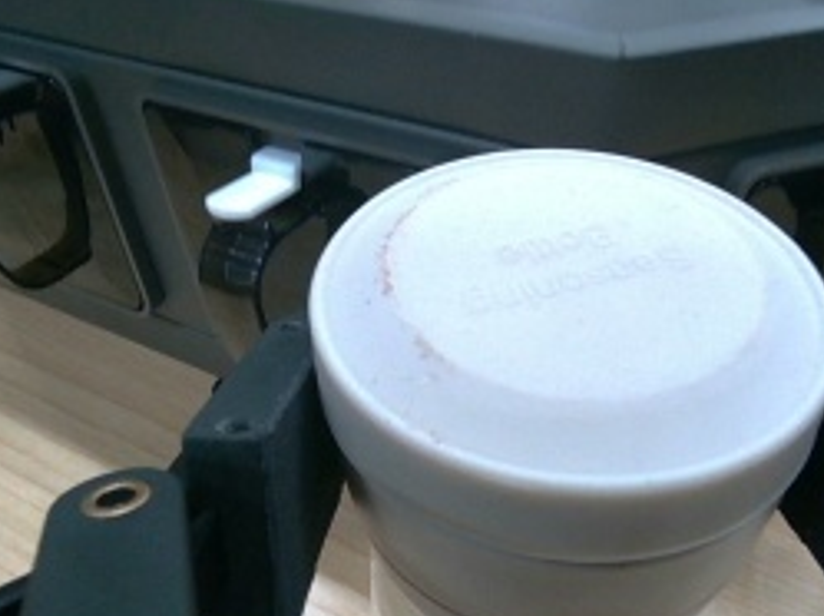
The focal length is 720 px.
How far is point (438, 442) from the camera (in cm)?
6.4
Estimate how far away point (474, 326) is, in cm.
7.3
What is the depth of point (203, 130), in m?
0.15
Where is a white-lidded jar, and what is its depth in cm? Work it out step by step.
Pixel: (574, 326)
Endpoints: (332, 428), (812, 428)
Size in the image = 812 − 332 = 480 px
Real size ≈ 4.7 cm
Depth = focal length × real size / size in the image = 720 × 4.7 / 480 = 7.0 cm
